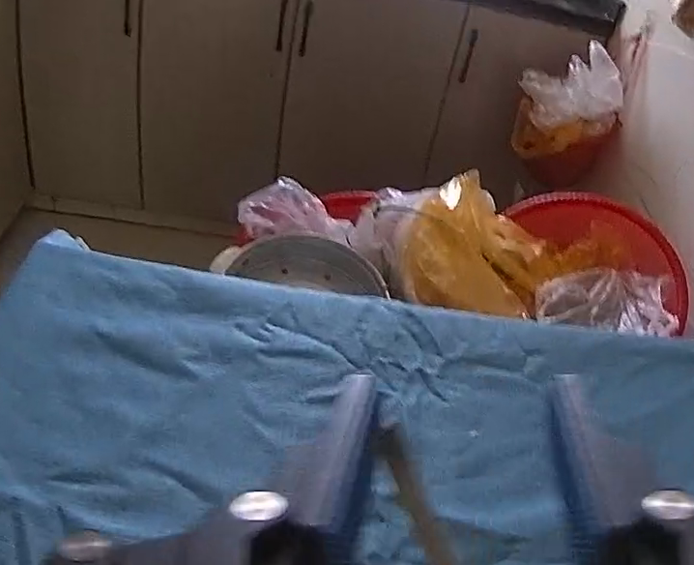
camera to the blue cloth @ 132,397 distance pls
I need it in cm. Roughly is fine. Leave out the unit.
38
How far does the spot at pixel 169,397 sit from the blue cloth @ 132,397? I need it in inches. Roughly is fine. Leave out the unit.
1
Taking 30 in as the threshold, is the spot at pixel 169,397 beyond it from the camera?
No.
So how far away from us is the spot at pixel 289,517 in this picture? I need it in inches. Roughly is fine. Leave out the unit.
3
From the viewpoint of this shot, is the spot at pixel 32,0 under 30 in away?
No.
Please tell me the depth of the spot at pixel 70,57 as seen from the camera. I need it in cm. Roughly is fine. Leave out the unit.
129
